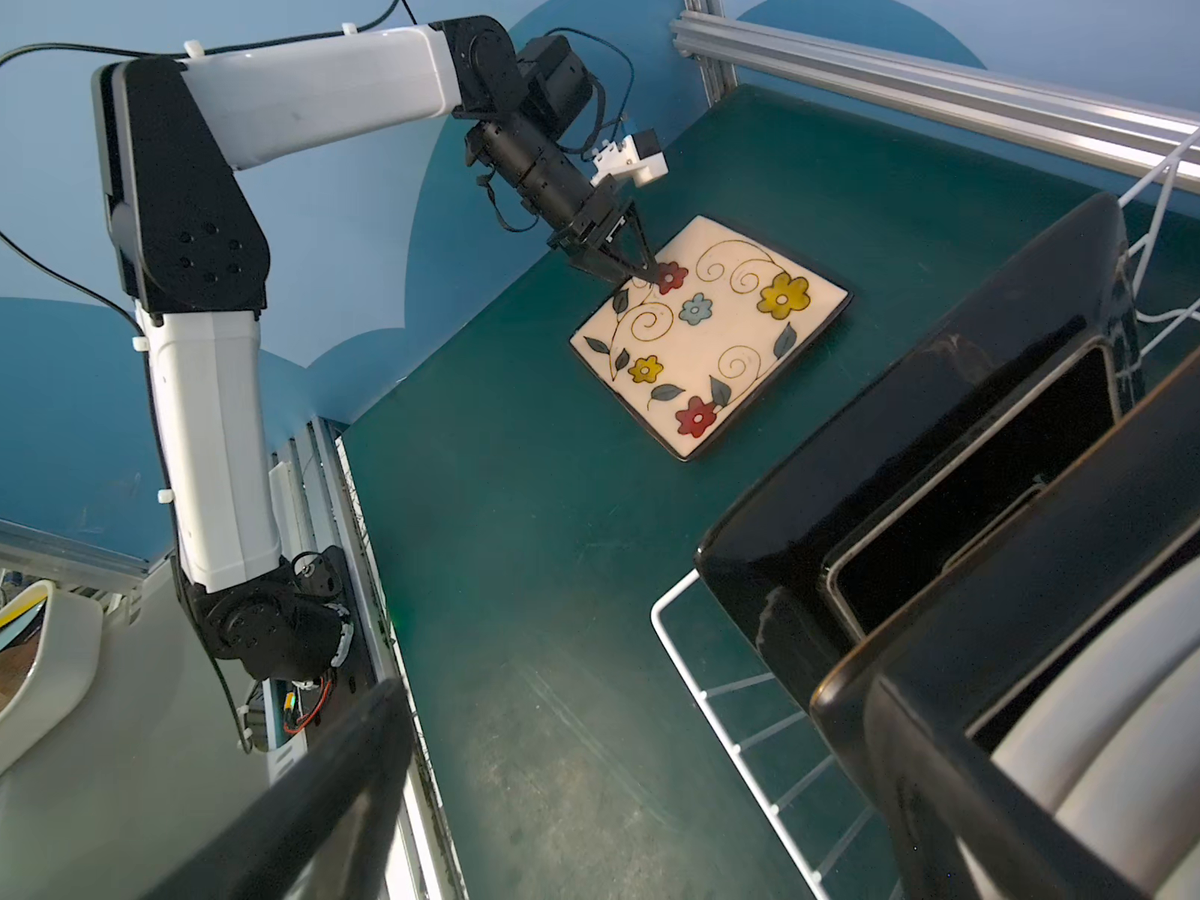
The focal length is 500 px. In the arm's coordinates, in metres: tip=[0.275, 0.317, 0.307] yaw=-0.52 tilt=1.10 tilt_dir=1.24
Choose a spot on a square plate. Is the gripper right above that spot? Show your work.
Square plate: at (711, 334)
Going straight down, the gripper lands at: (783, 753)
Gap right in the picture: about -0.010 m
Gap up in the picture: about 0.325 m
Picture right, in the arm's axes = (cos(yaw), sin(yaw)) = (cos(-0.52), sin(-0.52)) = (0.868, -0.497)
Picture up, in the arm's axes = (-sin(yaw), cos(yaw)) = (0.497, 0.868)
Move = gap right * picture right + gap up * picture up = -0.010 * (0.868, -0.497) + 0.325 * (0.497, 0.868) = (0.153, 0.287) m
Goal = tip + move = (0.275, 0.317) + (0.153, 0.287) = (0.428, 0.604) m
Length of the move = sqrt(0.153^2 + 0.287^2) = 0.325 m
Lined up (within 0.02 m)? 0.325 >= 0.02, so no
